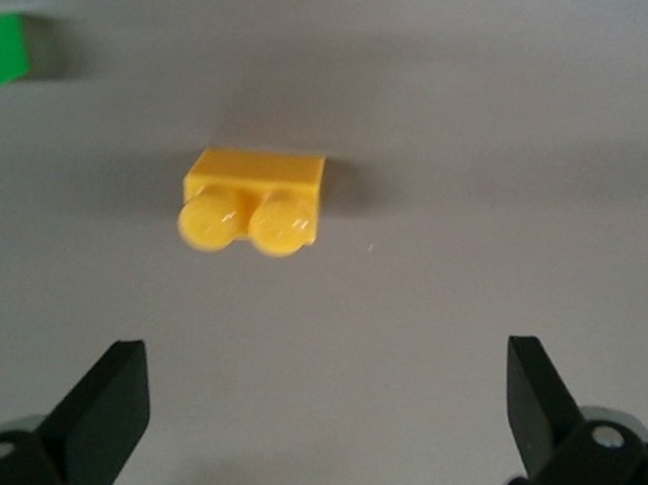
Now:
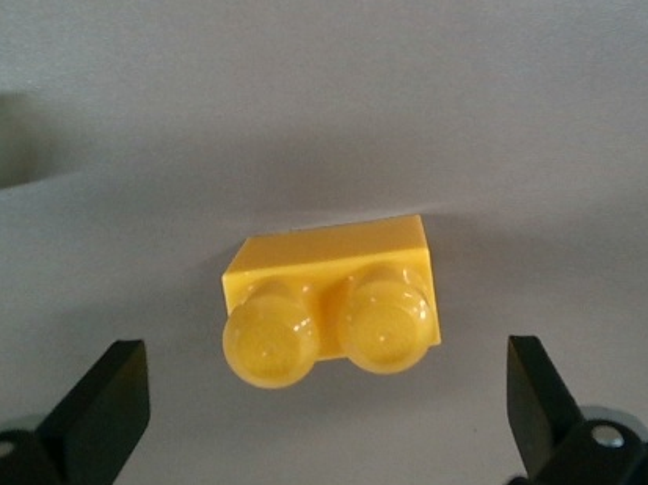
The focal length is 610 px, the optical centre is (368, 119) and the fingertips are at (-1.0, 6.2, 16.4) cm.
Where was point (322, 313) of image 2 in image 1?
[244, 209]
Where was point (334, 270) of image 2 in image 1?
[256, 186]
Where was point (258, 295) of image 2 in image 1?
[206, 193]
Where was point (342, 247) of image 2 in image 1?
[266, 171]
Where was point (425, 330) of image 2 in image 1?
[303, 234]
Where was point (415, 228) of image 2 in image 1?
[316, 167]
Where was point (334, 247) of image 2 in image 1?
[261, 170]
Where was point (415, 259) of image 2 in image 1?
[306, 191]
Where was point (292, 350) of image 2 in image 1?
[220, 232]
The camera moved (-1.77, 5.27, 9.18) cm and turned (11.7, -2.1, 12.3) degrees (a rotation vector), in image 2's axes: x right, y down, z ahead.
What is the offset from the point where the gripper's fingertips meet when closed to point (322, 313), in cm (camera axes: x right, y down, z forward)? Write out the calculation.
Same point in image 1: (244, 209)
Lens distortion: small
With the camera's turn undone = (244, 209) rotated by (-11.7, 2.1, -12.3) degrees = (297, 364)
Shift in y = 364 - 313 = 51 px
Pixels from centre = 364 - 119 = 245 px
Depth = (focal length * move down - pixels from centre * move ahead) / shift = (610 * 5.27 - 245 * 9.18) / 51 = (3214.7 - 2249.1) / 51 = 965.6 / 51 = 18.9 cm
Right of the camera = (x - centre x) * depth / focal length = (322 - 368) * 18.9 / 610 = -1.4 cm
Down from the camera = (y - centre y) * depth / focal length = (313 - 119) * 18.9 / 610 = 6.0 cm
From the fingertips = (right, down, depth) - fingertips = (-1.4, 6.0, 18.9) - (-1.0, 6.2, 16.4) = (-0.4, -0.2, 2.5) cm
Between the fingers? no
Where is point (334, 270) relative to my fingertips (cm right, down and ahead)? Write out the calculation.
Same point in image 1: (256, 186)
Lens distortion: small
With the camera's turn undone = (256, 186) rotated by (-11.7, 2.1, -12.3) degrees = (305, 336)
Shift in y = 336 - 270 = 66 px
Pixels from centre = 336 - 119 = 217 px
Depth = (focal length * move down - pixels from centre * move ahead) / shift = (610 * 5.27 - 217 * 9.18) / 66 = (3214.7 - 1992.06) / 66 = 1222.64 / 66 = 18.5 cm
Right of the camera = (x - centre x) * depth / focal length = (334 - 368) * 18.5 / 610 = -1.0 cm
Down from the camera = (y - centre y) * depth / focal length = (270 - 119) * 18.5 / 610 = 4.6 cm
From the fingertips = (right, down, depth) - fingertips = (-1.0, 4.6, 18.5) - (-1.0, 6.2, 16.4) = (0.0, -1.6, 2.1) cm
Between the fingers? no
